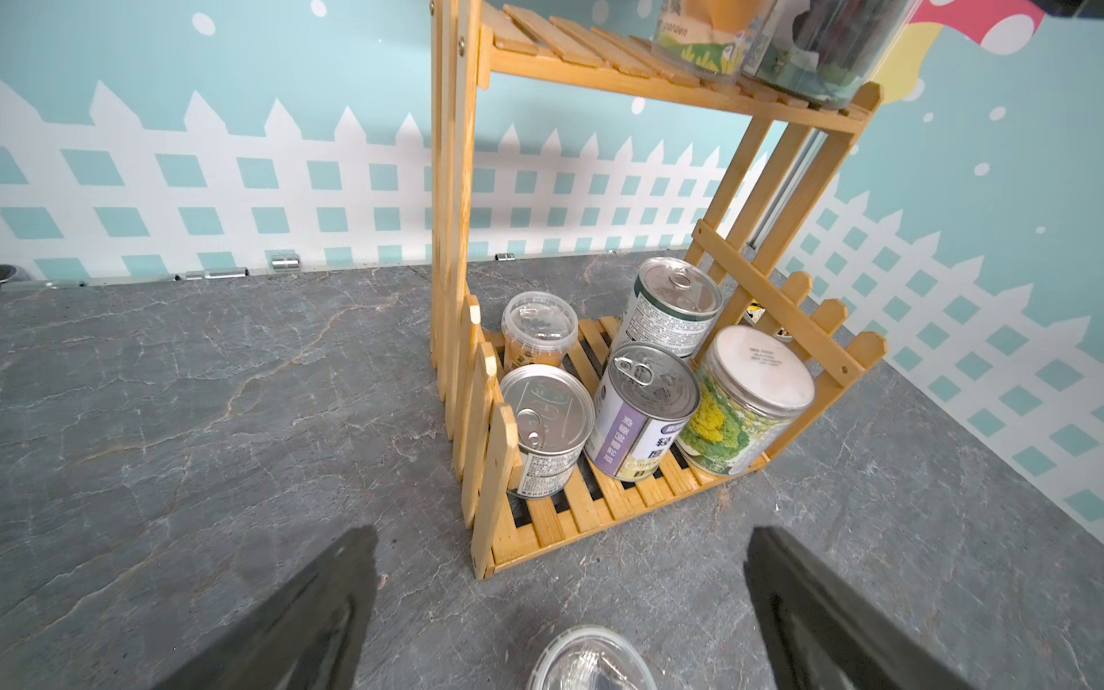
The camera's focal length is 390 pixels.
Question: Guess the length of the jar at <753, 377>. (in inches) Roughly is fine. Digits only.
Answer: 5

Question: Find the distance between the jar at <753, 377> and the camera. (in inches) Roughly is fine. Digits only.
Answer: 12

